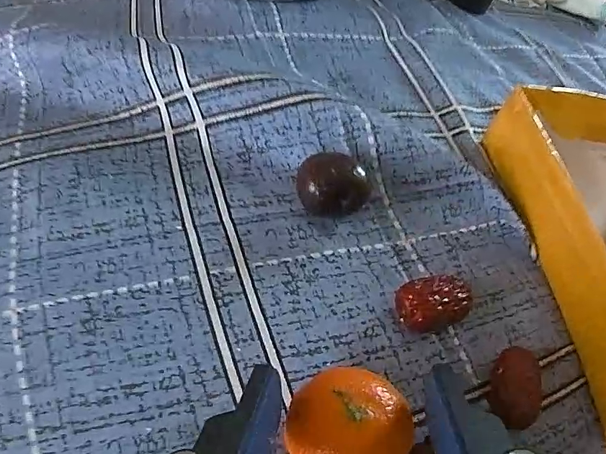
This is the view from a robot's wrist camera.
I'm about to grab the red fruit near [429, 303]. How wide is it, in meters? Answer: 0.020 m
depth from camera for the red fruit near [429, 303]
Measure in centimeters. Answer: 15.6 cm
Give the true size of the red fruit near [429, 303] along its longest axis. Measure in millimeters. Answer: 29 mm
